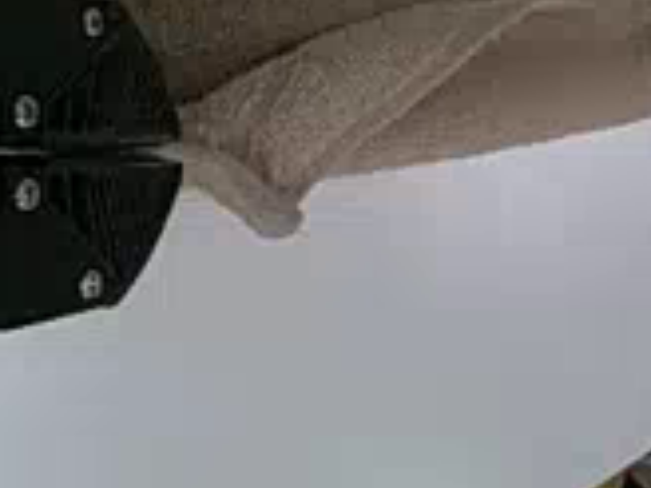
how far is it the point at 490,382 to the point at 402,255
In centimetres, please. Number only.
10.9
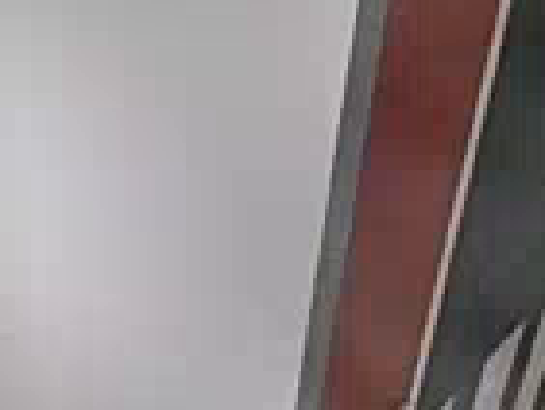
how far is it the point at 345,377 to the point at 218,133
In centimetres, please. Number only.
290.5
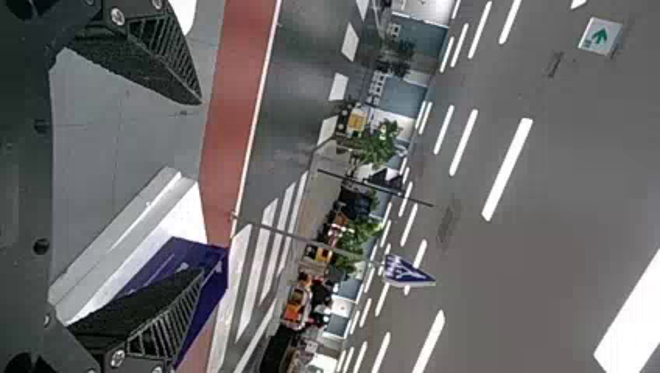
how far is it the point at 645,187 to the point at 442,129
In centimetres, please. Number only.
699.3
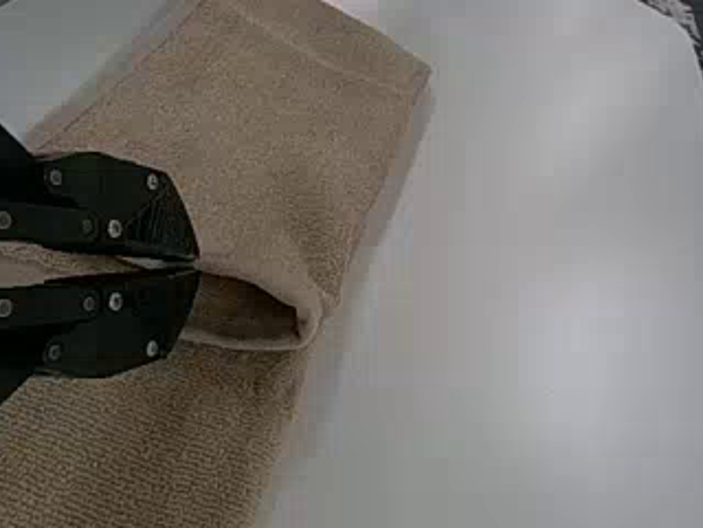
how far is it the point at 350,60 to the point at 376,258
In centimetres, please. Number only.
17.8
